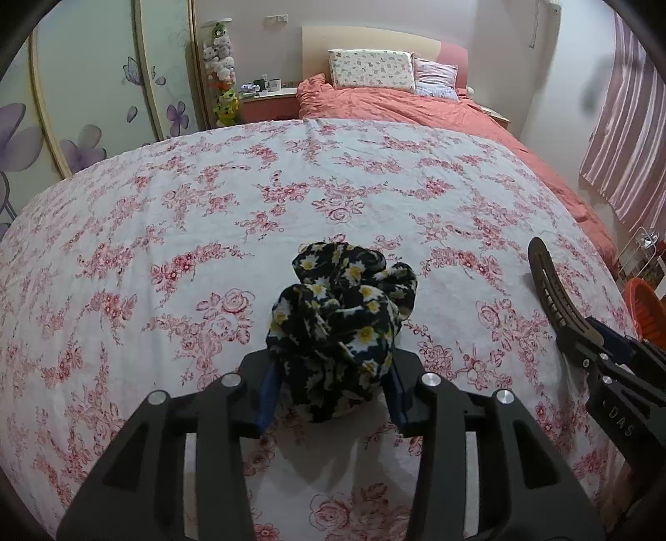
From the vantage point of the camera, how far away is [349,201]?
0.651 feet

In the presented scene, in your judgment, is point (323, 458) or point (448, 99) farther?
point (448, 99)

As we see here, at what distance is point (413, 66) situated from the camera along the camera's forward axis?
148.2 cm

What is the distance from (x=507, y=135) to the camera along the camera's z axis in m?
1.196

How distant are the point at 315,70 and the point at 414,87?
30.41 inches

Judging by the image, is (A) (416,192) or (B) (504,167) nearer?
(A) (416,192)

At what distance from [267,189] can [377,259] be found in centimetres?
13.9

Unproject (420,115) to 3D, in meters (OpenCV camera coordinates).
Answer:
(0.501, -0.892, 1.203)

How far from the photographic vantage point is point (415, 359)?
0.090 metres

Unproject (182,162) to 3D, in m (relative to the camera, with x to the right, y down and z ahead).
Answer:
(-0.182, -0.132, 0.252)

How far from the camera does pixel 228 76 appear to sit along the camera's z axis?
1394 mm

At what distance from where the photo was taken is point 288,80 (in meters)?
1.626

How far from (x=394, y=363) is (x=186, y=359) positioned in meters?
0.103

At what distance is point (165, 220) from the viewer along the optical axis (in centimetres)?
18.3

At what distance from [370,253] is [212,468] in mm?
98

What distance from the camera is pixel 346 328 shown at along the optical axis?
8.5 centimetres

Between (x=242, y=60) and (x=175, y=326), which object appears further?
(x=242, y=60)

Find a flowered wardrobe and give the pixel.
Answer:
[83,104]
